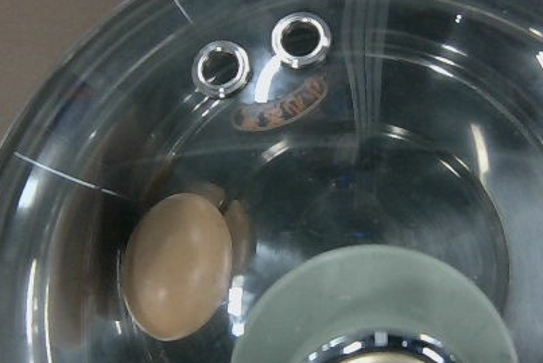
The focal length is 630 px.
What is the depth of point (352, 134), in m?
0.27
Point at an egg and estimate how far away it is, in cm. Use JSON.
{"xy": [178, 259], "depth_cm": 24.2}
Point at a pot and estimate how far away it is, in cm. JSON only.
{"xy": [367, 174], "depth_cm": 27.0}
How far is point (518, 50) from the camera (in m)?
0.20
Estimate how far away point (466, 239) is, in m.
0.27
